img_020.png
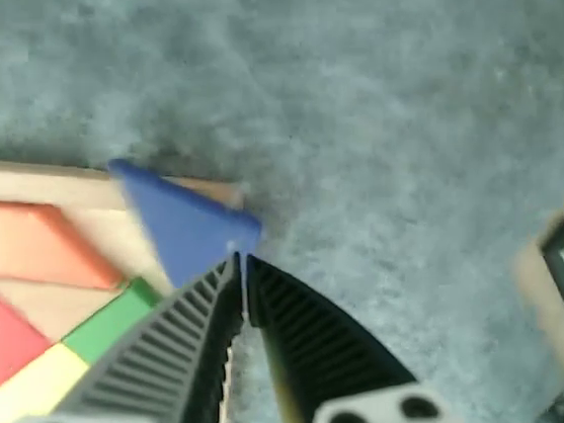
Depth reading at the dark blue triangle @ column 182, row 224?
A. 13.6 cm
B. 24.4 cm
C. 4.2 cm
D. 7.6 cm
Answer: A
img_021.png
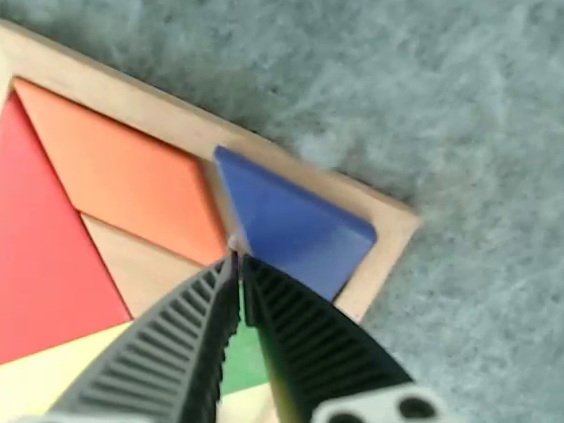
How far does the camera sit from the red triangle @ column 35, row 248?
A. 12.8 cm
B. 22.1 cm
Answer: A
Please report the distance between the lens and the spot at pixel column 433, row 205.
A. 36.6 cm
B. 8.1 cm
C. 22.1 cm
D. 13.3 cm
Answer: D
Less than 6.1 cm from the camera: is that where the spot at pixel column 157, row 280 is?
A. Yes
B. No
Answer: B
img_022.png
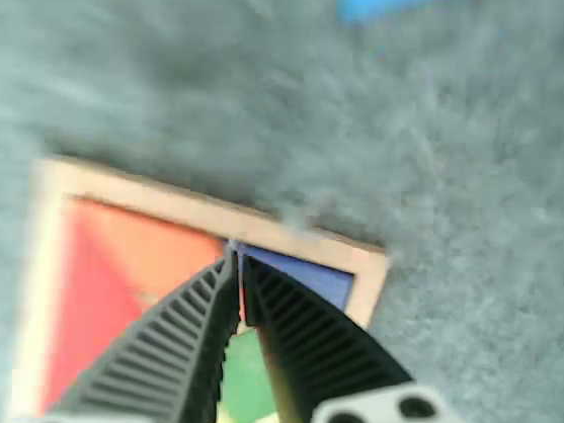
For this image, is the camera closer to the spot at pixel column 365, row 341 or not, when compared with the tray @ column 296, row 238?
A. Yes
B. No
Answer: A
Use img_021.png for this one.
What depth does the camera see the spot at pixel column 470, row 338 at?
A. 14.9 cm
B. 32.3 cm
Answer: A
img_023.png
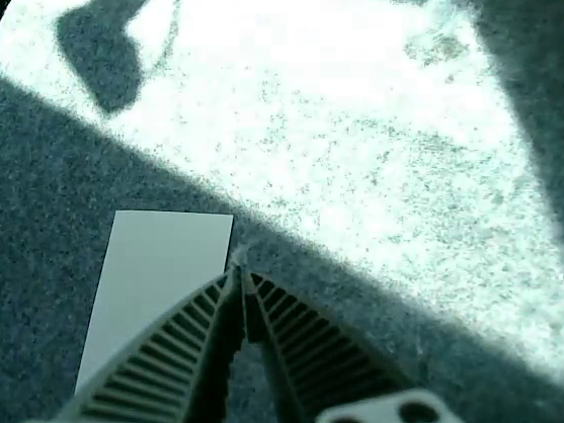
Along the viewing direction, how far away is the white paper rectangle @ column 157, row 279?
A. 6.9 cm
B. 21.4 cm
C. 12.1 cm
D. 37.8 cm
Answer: B
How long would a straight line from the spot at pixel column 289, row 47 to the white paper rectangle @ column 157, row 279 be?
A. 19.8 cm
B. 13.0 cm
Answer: B
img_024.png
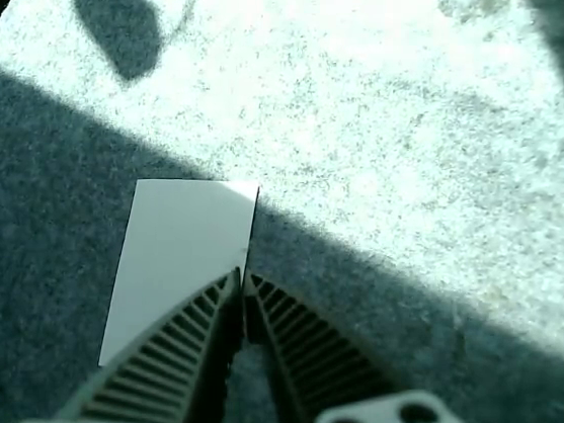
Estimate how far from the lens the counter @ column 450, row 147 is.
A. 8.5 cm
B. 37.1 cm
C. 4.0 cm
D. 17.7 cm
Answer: D
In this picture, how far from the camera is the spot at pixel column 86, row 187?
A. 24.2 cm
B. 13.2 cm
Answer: A
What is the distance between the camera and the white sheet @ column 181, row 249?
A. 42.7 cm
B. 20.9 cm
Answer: B
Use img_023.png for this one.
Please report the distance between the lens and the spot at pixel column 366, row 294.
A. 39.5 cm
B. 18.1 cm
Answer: B
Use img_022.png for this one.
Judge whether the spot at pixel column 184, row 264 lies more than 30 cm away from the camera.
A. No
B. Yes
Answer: A
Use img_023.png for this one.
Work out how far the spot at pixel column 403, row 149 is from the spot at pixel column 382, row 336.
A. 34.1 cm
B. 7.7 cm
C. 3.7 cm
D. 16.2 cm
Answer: B
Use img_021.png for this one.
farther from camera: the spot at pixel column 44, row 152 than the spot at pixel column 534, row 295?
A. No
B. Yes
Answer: A
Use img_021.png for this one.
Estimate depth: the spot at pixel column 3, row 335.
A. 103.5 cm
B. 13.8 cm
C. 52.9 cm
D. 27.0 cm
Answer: B
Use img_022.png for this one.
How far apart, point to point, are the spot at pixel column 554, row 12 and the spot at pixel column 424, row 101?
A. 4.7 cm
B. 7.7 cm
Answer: A
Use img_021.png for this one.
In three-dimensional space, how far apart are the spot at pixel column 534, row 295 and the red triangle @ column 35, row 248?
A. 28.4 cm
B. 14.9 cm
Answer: B
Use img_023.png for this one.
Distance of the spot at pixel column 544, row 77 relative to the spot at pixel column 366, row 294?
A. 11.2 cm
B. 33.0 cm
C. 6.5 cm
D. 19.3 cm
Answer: A
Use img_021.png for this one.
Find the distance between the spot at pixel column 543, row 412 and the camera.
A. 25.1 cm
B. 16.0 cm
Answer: B
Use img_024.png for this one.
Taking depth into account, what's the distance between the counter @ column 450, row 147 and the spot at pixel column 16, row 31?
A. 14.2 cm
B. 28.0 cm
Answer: B
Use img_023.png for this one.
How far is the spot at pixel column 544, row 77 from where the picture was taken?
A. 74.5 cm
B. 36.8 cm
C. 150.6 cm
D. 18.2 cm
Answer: D
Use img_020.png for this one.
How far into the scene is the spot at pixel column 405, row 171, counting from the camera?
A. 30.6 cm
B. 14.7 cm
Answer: B
